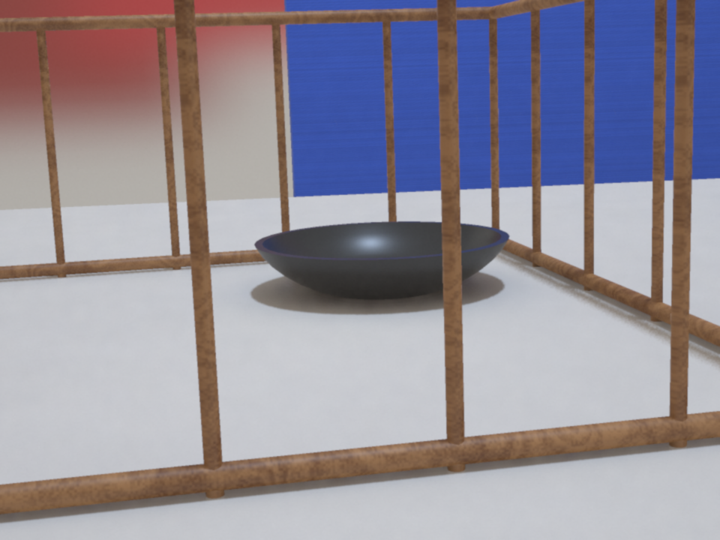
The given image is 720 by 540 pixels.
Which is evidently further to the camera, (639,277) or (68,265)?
(68,265)

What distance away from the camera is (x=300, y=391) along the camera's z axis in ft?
0.885

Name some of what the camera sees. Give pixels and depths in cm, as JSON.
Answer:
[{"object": "bowl", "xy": [376, 244], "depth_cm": 43.7}]

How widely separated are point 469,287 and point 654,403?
0.495ft

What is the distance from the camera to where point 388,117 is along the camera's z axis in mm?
464

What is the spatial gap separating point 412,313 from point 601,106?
40.53 inches

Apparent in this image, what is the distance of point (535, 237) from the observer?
43.1 cm

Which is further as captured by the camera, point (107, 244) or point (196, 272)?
point (107, 244)

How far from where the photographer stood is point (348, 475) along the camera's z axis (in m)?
0.206

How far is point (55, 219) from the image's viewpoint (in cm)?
44.3

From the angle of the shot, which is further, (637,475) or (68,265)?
(68,265)

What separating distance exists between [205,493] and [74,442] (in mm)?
49

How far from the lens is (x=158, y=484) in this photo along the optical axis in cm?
19.8

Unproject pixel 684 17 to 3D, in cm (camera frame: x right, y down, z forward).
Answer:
(6.3, -4.9, 20.5)

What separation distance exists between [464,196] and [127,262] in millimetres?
302

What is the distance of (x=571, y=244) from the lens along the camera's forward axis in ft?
1.594

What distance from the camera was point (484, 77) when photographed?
1302 mm

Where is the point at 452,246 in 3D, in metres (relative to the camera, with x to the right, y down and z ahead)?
(0.018, -0.005, 0.203)
